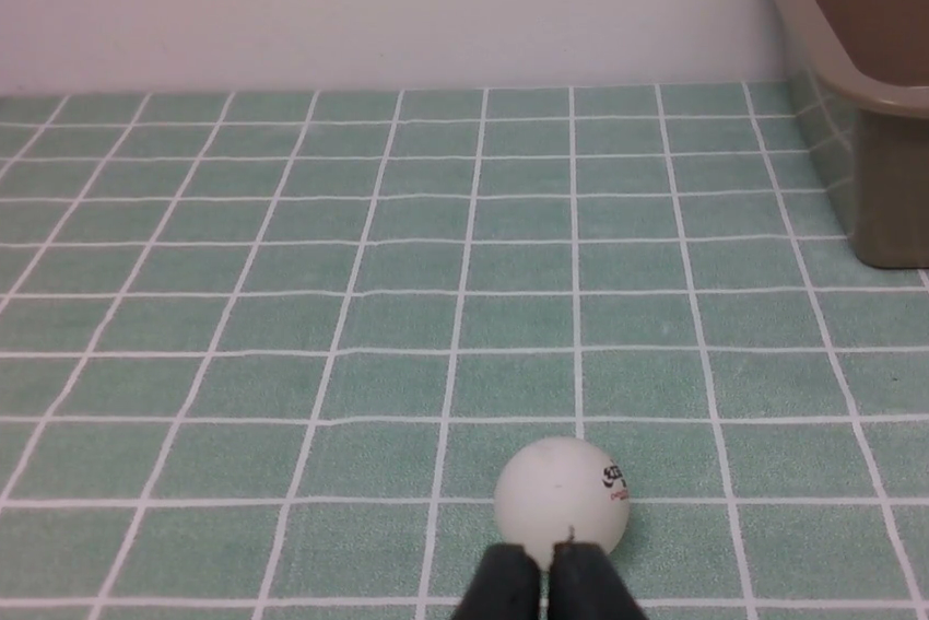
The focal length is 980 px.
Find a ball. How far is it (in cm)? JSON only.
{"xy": [563, 487], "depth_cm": 27.0}
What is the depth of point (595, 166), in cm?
46.9
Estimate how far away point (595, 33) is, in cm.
52.3
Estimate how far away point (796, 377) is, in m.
0.346
